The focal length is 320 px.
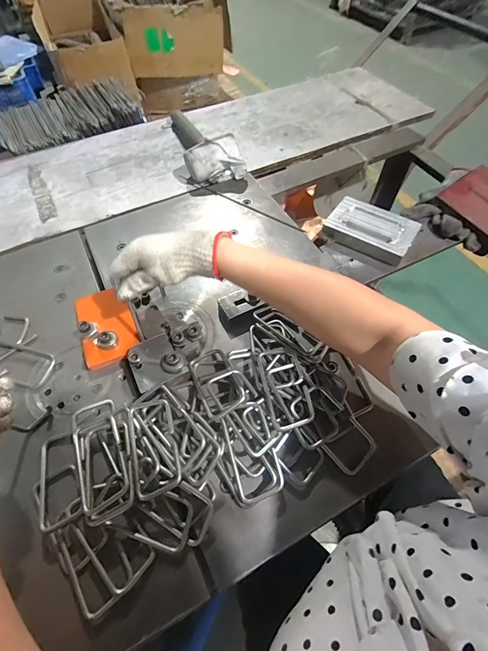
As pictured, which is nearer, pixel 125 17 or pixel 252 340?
pixel 252 340

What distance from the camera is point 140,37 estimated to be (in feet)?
6.347

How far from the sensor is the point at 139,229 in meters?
0.594

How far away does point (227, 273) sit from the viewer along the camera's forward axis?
0.373 metres

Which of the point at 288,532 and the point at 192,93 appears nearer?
the point at 288,532

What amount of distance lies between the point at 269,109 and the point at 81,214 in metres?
0.585

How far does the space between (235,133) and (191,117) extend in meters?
0.146

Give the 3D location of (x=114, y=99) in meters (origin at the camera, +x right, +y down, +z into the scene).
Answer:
(-0.574, -1.005, 1.433)

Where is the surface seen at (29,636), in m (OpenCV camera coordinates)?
(-0.188, 0.272, 0.282)

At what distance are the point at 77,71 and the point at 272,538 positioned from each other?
2.218 meters

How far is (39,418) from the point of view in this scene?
0.408 m

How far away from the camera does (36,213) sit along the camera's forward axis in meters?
0.626

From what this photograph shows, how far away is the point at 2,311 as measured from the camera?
498mm

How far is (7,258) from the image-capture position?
0.559 metres

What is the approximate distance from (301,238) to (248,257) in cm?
24.8

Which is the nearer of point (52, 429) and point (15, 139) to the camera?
point (52, 429)

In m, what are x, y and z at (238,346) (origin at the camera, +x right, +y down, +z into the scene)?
(-0.008, 0.030, 0.466)

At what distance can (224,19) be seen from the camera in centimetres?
204.6

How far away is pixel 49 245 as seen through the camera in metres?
0.573

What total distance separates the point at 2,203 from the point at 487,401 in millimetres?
838

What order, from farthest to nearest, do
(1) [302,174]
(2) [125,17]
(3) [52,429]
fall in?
(2) [125,17]
(1) [302,174]
(3) [52,429]

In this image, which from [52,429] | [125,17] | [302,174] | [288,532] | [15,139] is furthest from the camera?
[125,17]

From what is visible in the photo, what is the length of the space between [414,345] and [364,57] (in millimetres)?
1548
